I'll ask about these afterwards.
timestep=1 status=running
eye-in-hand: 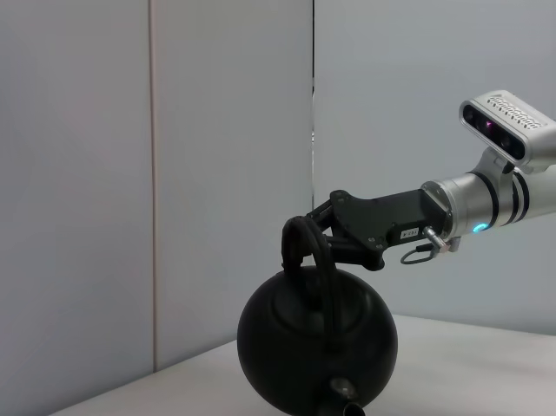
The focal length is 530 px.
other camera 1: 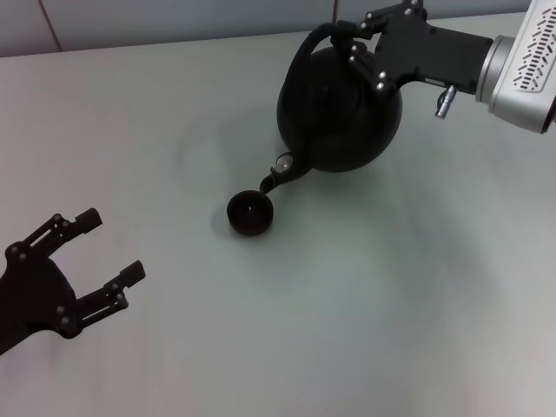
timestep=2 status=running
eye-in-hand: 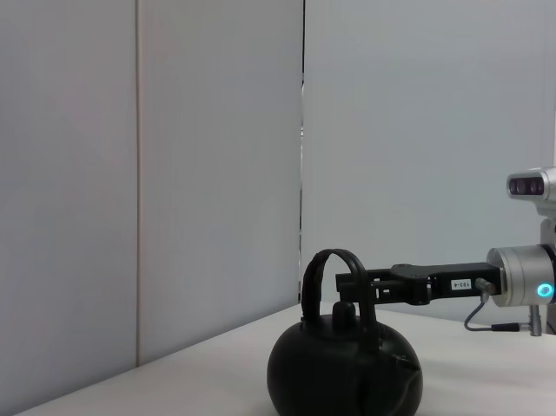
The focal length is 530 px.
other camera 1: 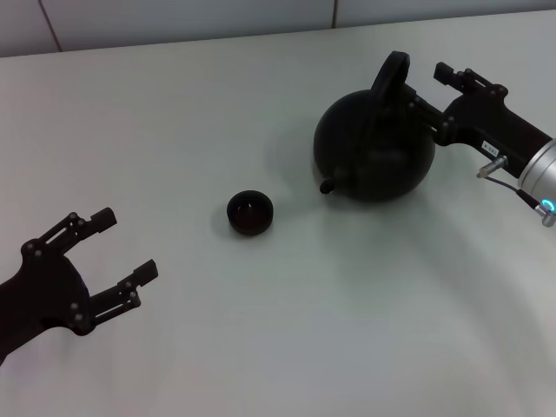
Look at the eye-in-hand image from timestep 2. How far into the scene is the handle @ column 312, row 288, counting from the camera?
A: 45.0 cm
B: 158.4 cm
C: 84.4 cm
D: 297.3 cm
A
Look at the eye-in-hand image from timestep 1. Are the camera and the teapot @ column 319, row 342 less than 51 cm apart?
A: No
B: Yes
B
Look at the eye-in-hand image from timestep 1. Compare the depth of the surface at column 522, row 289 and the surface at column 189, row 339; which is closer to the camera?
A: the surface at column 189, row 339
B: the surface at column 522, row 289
A
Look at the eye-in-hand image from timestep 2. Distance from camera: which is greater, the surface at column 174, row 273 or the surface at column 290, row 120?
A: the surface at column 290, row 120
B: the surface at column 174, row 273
A
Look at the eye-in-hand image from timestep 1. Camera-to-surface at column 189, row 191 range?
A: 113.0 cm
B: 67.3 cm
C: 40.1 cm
B
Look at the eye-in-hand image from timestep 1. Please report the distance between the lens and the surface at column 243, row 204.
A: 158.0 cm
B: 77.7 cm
B
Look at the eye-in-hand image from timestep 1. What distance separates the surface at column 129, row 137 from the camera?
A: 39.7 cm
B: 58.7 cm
B
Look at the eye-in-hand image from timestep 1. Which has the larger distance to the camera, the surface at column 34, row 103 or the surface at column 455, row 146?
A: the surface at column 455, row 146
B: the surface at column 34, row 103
A
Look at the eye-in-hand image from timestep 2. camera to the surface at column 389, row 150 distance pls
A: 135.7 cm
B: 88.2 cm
B
